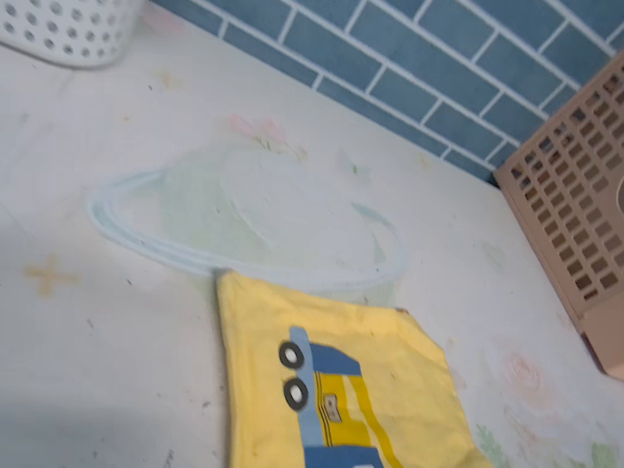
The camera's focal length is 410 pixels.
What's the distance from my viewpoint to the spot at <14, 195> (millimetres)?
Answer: 199
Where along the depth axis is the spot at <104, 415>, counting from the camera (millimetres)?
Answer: 157
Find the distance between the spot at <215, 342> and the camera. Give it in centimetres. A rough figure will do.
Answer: 21
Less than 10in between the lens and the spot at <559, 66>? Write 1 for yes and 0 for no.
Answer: 0
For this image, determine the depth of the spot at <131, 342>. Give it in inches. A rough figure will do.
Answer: 7
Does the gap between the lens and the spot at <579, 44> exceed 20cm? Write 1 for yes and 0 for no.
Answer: 1
